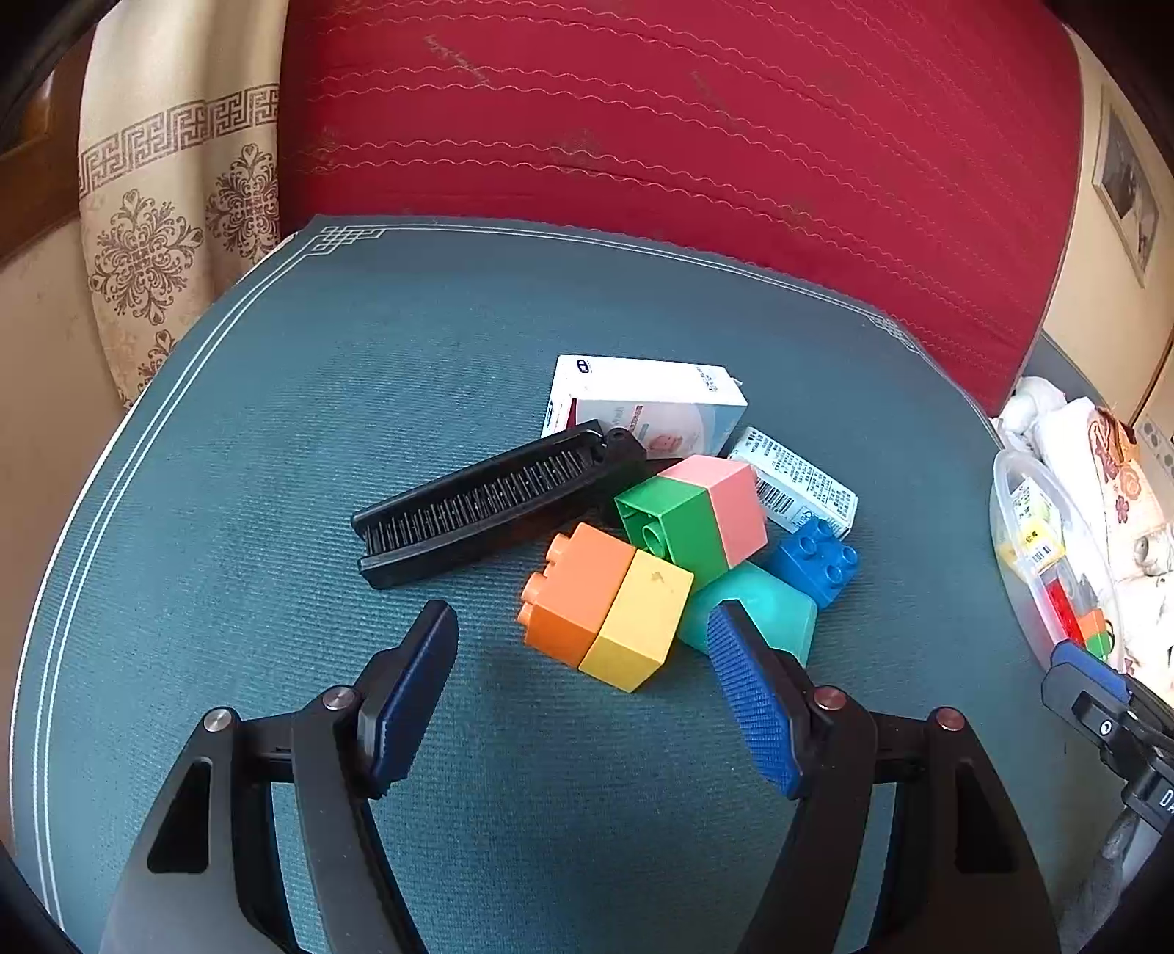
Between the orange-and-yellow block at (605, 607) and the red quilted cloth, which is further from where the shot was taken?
The red quilted cloth
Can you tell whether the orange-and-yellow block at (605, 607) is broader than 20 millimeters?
Yes
